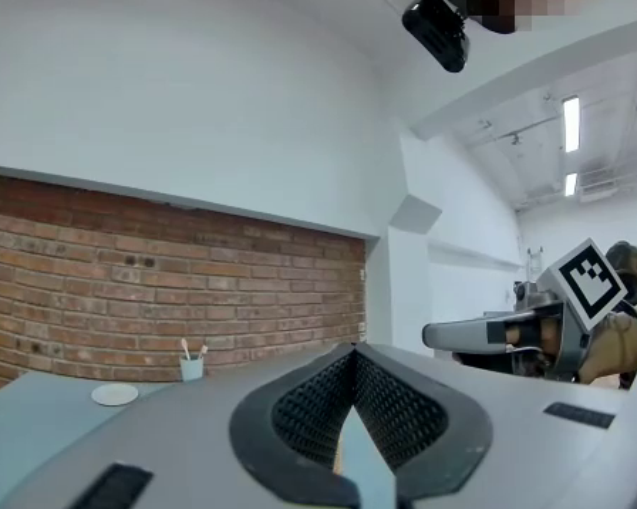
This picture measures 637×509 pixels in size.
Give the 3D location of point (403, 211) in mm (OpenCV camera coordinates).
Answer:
(461, -237, 1102)

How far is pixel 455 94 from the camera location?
89.1 cm

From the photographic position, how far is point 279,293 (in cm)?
97.7

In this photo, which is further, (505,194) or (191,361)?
(505,194)

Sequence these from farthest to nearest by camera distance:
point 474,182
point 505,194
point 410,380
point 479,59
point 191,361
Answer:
1. point 505,194
2. point 474,182
3. point 479,59
4. point 191,361
5. point 410,380

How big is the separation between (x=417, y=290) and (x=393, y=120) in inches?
42.27

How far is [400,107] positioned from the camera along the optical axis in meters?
1.224

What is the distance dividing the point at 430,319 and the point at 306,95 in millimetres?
1523

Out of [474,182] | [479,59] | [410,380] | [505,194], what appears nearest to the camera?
[410,380]

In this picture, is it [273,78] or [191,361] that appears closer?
[191,361]

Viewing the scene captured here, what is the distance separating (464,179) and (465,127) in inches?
27.25

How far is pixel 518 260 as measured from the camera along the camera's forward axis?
3383 mm

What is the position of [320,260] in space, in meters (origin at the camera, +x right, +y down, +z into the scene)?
(0.010, 0.034, 1.115)

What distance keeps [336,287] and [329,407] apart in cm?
106.3

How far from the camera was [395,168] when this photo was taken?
1083 millimetres

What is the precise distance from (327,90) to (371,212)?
0.818 metres

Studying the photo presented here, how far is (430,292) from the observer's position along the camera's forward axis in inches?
49.45

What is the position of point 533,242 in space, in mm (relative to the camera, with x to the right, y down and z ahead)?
(5228, -205, 3730)

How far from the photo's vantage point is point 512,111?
1.626 meters

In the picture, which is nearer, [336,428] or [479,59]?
[336,428]

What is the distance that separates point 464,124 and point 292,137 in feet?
7.747

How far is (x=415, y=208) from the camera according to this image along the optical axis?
1.120 meters

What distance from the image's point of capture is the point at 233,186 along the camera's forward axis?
78.7 cm
